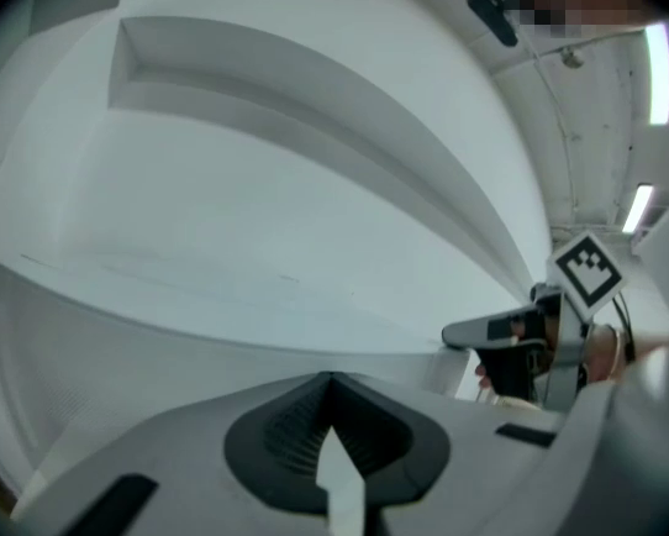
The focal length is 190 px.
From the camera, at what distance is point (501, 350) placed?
0.434 ft

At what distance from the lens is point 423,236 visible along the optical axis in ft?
2.04

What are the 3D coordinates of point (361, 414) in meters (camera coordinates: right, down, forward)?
(0.013, 0.068, 0.072)

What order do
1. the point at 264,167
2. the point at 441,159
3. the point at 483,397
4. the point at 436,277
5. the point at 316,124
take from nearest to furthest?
the point at 264,167, the point at 316,124, the point at 441,159, the point at 436,277, the point at 483,397

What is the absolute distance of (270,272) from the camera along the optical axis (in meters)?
0.40

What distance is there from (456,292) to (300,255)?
0.71m

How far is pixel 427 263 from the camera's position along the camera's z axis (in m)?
0.63

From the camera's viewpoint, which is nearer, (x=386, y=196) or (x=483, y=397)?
(x=386, y=196)

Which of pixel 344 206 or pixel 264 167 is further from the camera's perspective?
pixel 344 206

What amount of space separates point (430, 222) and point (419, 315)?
341 mm

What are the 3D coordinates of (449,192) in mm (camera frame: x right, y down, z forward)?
(427, -289, 610)

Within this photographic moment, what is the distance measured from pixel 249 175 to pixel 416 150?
0.46m

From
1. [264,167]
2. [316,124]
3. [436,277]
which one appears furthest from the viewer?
[436,277]

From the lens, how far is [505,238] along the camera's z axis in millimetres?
765

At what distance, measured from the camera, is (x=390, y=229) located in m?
0.55

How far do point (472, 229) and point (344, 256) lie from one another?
2.379 ft

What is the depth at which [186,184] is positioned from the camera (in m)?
0.31

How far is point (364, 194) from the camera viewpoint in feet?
1.64

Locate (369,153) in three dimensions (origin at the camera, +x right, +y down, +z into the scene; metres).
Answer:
(0.102, -0.337, 0.502)

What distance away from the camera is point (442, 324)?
702mm

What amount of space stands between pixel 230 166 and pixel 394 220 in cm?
46.0

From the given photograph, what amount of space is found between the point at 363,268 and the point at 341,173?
0.26 metres

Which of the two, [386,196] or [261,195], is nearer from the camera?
[261,195]
